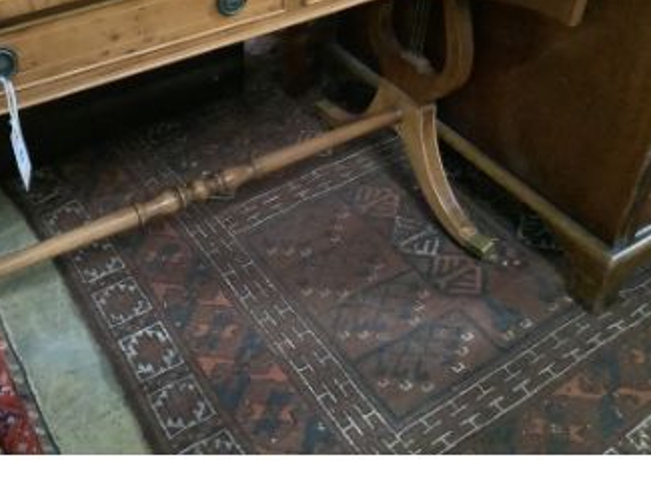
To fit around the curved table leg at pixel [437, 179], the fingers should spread 0.04 m.
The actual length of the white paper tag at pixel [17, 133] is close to 0.12 m.
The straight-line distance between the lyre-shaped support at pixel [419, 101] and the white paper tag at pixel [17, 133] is 0.86 m.
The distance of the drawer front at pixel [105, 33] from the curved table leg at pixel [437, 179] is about 0.87 m.
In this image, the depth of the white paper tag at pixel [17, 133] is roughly 1.35 m.
